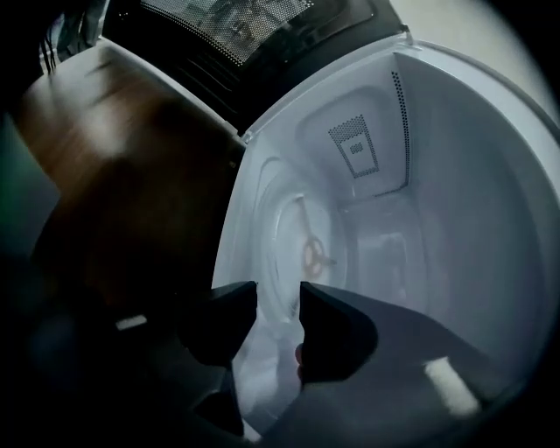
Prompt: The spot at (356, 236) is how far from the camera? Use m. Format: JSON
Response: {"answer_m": 0.281}

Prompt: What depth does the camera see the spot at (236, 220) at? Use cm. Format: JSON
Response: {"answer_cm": 11.9}

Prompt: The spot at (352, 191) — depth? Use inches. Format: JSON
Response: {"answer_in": 10.9}

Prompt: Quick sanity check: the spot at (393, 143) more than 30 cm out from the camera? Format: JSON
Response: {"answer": false}

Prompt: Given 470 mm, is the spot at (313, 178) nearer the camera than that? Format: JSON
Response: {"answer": true}

